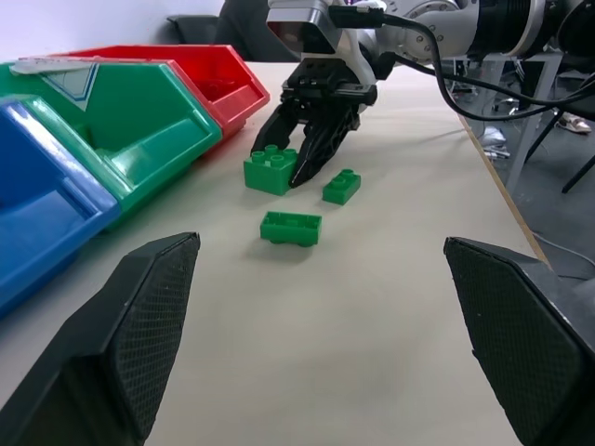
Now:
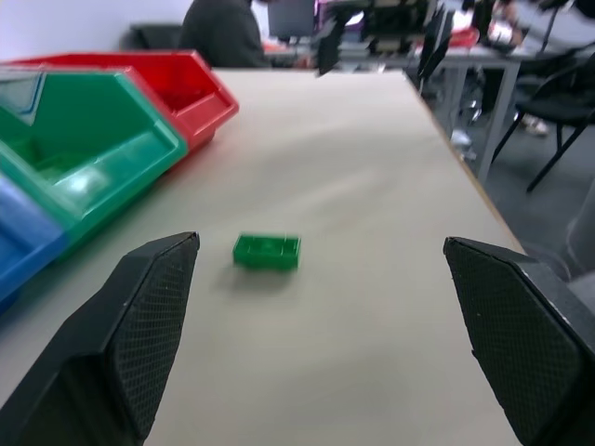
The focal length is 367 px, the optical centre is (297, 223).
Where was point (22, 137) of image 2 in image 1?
[78, 122]
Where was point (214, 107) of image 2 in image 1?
[246, 97]
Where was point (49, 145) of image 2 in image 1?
[99, 129]
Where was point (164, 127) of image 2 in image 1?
[201, 115]
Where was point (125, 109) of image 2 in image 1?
[168, 97]
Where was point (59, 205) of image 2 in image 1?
[114, 179]
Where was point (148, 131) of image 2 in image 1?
[187, 117]
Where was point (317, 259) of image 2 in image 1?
[336, 237]
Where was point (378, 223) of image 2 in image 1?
[395, 208]
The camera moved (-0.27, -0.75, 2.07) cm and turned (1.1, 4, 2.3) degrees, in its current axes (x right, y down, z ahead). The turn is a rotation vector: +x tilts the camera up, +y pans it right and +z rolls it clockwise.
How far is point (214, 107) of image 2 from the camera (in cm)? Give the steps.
Same point in image 1: (246, 97)
Lens distortion: small
With the camera's turn undone = (246, 97) rotated by (-1.1, -4, -2.3) degrees = (215, 106)
Parallax in x = 215 - 214 = 1 px, too small to triangulate
Estimated depth: about 34.0 cm
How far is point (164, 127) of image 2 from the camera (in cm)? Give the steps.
Same point in image 1: (201, 115)
Lens distortion: small
With the camera's turn undone = (201, 115) rotated by (-1.1, -4, -2.3) degrees = (169, 125)
Parallax in x = 169 - 164 = 5 px, too small to triangulate
Estimated depth: about 25.8 cm
